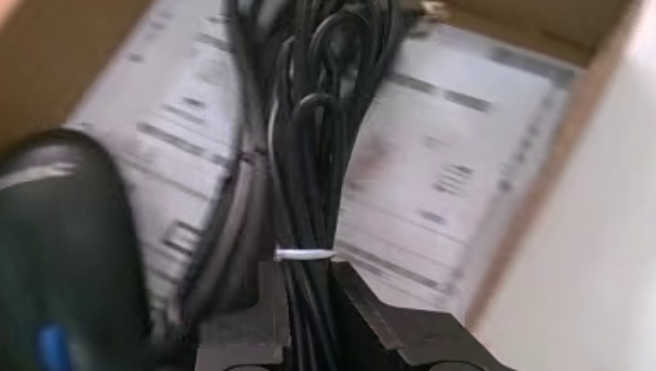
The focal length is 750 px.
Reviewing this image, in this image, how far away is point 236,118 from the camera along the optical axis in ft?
0.920

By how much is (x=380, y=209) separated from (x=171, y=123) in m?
0.088

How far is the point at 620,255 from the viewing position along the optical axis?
9.47 inches

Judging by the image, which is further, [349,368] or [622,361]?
[622,361]

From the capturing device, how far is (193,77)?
0.956 feet

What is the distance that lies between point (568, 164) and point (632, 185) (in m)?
0.021

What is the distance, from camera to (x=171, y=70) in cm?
29.4

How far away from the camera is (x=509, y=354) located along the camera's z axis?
229mm

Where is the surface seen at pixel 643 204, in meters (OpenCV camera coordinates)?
(0.100, 0.007, 0.248)

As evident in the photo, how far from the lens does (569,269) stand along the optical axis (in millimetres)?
240

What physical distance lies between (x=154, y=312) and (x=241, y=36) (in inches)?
3.95

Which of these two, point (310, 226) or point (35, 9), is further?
point (35, 9)

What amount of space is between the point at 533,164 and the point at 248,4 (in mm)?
117

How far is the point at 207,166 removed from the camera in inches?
10.70

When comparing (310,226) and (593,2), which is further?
(593,2)

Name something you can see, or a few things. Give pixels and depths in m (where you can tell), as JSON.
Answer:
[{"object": "cable", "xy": [325, 74]}, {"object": "paper", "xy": [467, 153], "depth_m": 0.260}]

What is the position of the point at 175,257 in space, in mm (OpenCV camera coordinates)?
(-54, 25, 256)

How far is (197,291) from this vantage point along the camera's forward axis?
22.3cm
